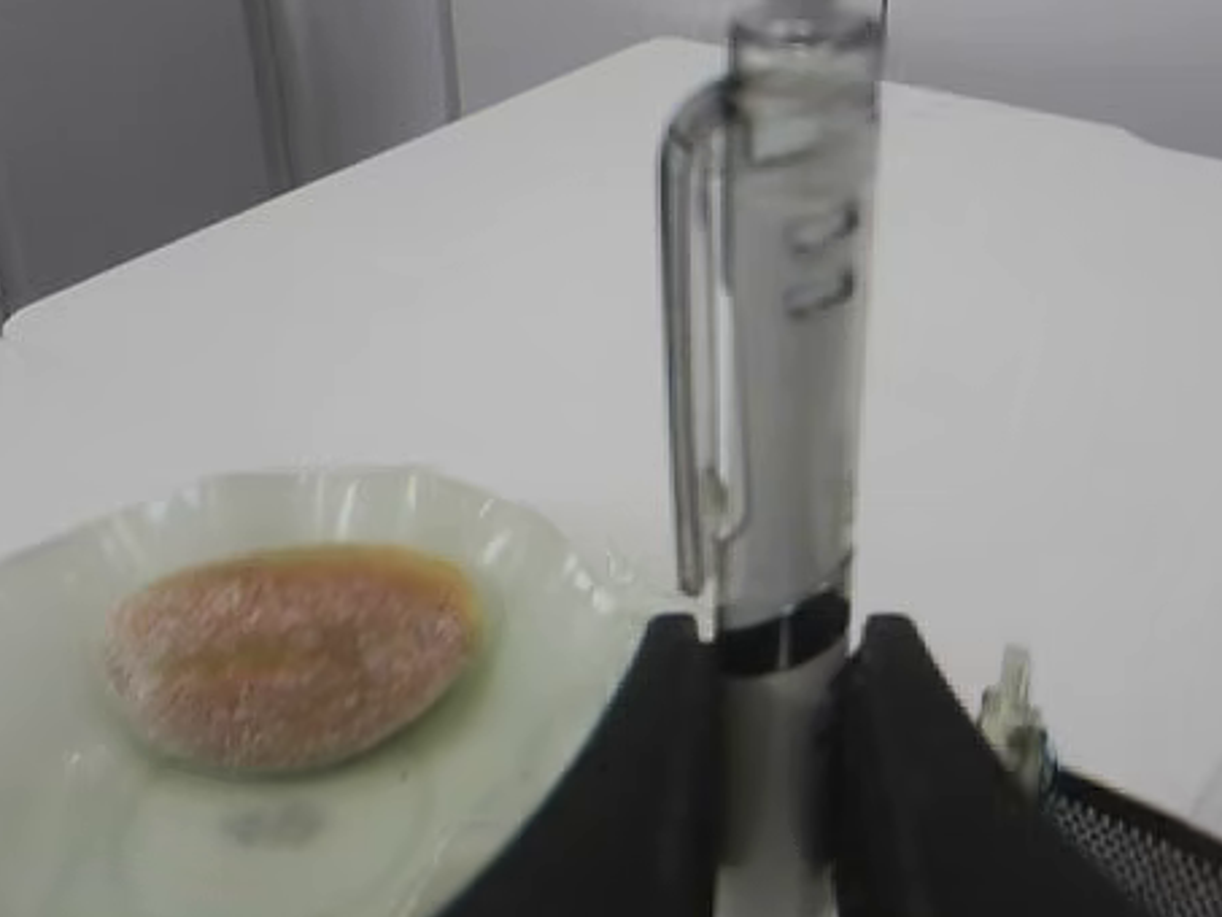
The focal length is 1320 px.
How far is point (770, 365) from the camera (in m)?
0.10
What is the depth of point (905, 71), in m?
1.05
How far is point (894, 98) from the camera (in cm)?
103.8
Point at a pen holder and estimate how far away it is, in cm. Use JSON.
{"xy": [1182, 877], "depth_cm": 29.3}
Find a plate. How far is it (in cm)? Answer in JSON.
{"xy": [79, 751], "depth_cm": 42.6}
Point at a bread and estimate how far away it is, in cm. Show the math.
Pixel: (292, 654)
Edge pixels: (284, 550), (310, 770)
Apparent size = sqrt((310 - 284)^2 + (770 - 550)^2) = 222 px
Physical size: about 7.2 cm
Depth = focal length * physical size / apparent size = 1320 * 7.2 / 222 = 42.8 cm
